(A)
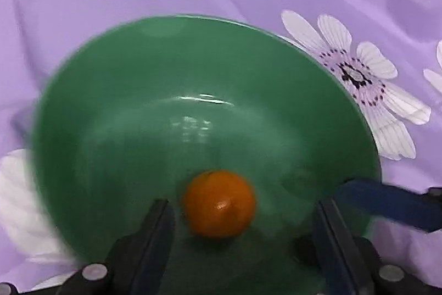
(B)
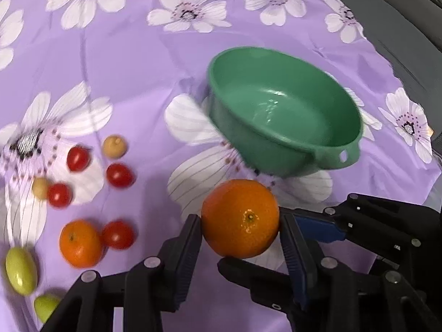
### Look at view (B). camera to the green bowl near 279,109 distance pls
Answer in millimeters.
341 mm.

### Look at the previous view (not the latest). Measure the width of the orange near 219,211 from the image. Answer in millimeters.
47 mm.

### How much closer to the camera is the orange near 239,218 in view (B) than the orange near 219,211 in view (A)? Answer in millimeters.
92 mm.

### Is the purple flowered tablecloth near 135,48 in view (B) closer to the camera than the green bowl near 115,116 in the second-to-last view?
No.

